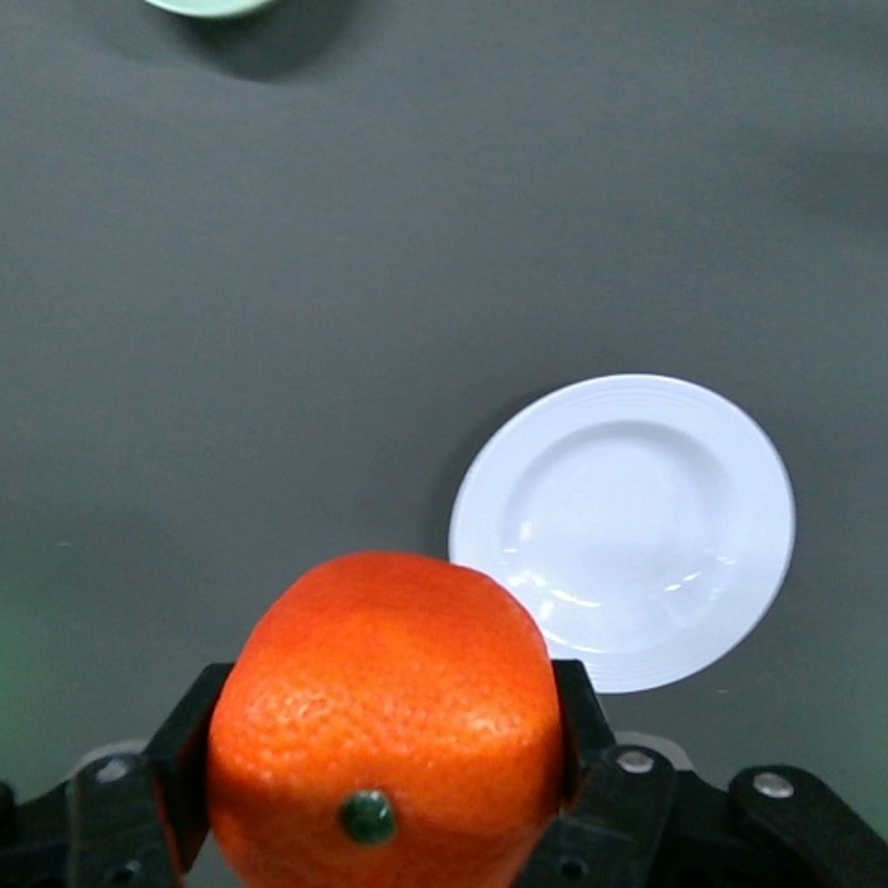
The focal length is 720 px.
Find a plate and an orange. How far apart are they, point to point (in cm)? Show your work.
Plate: pixel (628, 507), depth ~ 47.3 cm
Orange: pixel (385, 753), depth ~ 11.3 cm
Difference in the image plane ~ 13.2 cm
Depth difference = 47.3 - 11.3 = 36.0 cm
Distance = sqrt(difference in the image plane**2 + depth difference**2) = sqrt(13.2**2 + 36.0**2) = 38.3 cm
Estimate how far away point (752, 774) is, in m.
0.106
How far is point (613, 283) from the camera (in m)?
0.449
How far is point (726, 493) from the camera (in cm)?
46.1
